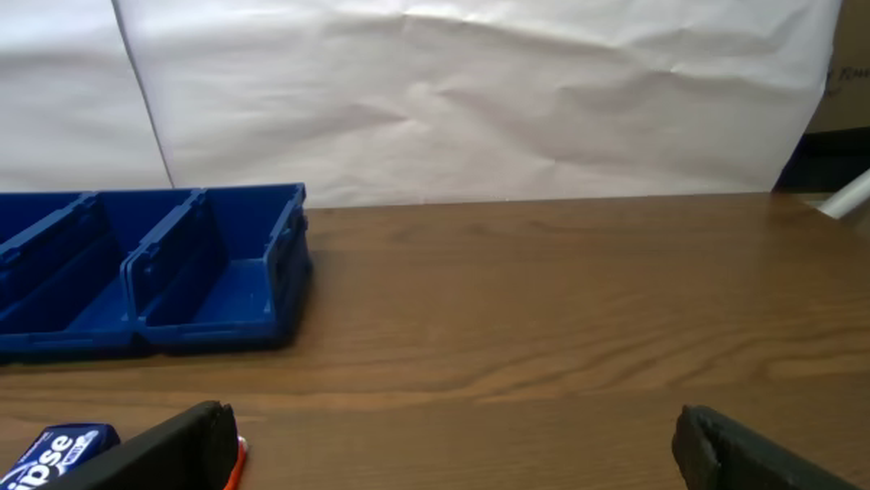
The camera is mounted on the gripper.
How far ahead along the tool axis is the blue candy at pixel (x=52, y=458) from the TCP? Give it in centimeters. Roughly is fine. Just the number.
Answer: 10
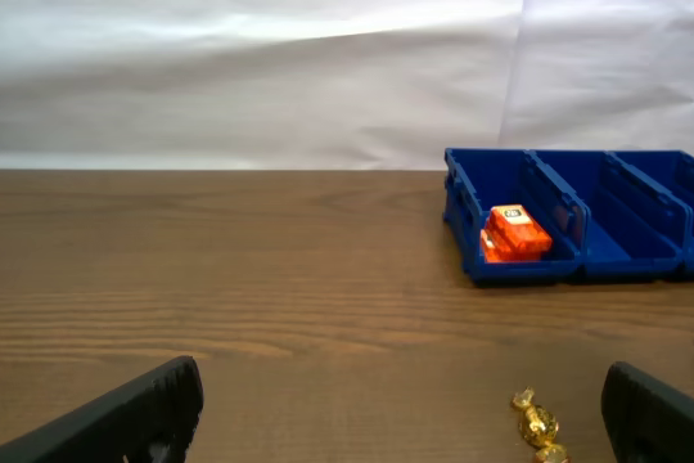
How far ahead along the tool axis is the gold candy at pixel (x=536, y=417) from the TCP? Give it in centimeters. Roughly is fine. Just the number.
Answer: 12
